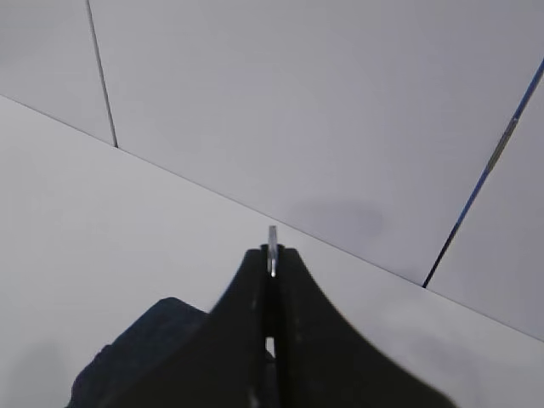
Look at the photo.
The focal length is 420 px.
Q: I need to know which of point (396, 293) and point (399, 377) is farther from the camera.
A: point (396, 293)
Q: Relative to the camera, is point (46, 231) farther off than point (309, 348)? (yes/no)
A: Yes
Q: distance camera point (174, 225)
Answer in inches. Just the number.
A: 17.7
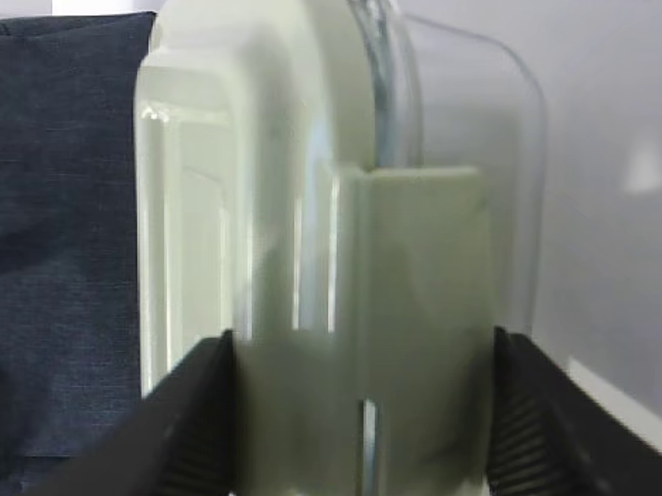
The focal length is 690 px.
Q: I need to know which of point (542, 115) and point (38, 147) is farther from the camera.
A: point (38, 147)
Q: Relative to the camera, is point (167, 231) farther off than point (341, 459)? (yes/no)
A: Yes
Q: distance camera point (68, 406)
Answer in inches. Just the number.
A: 13.0
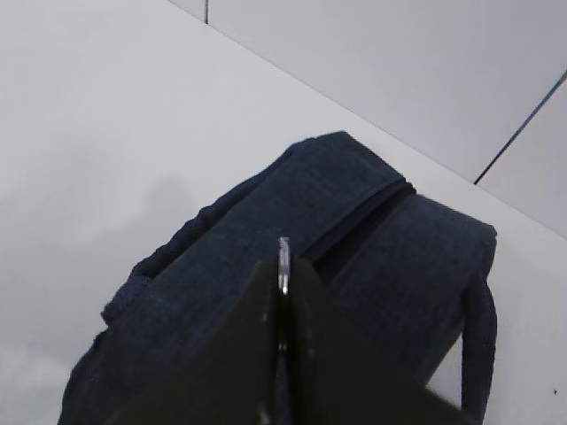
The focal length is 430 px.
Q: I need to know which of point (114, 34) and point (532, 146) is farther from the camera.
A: point (114, 34)
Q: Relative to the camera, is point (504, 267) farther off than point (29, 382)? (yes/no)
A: Yes
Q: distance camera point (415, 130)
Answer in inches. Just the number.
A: 19.8
